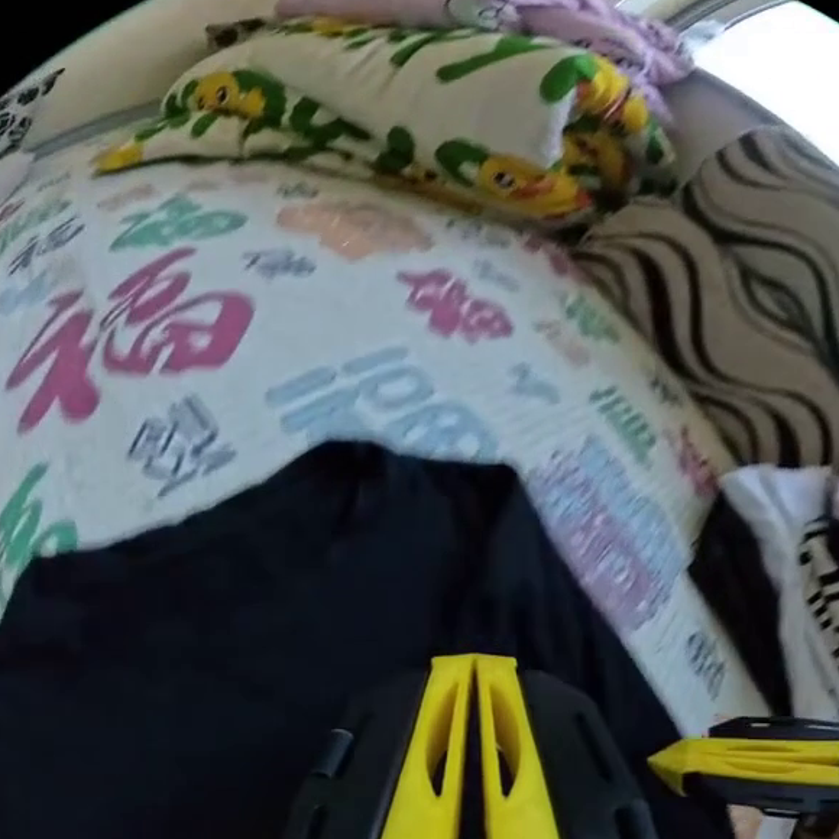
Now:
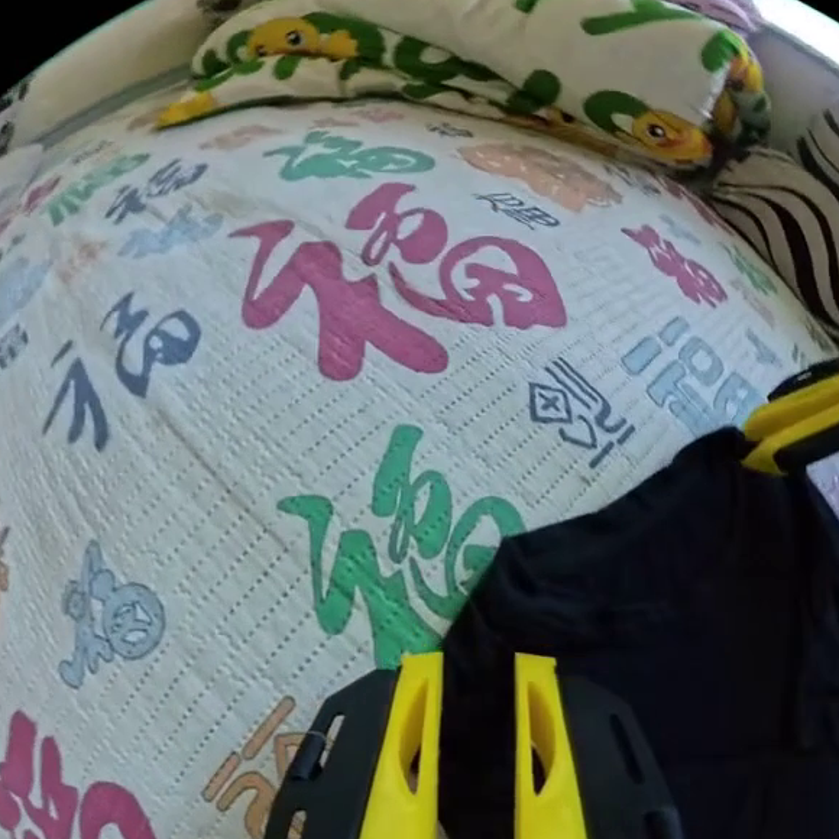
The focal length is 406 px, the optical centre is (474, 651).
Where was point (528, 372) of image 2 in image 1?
[147, 420]
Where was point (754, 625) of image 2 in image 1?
[325, 681]
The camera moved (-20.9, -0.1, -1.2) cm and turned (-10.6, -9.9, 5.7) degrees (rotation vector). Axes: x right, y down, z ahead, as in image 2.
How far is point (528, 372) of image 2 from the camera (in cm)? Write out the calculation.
In image 1: (147, 420)
Lens distortion: too large to triangulate
Depth by eye: about 18.8 cm
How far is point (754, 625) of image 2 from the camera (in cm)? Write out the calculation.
In image 1: (325, 681)
Lens distortion: too large to triangulate
Depth by eye: about 21.3 cm
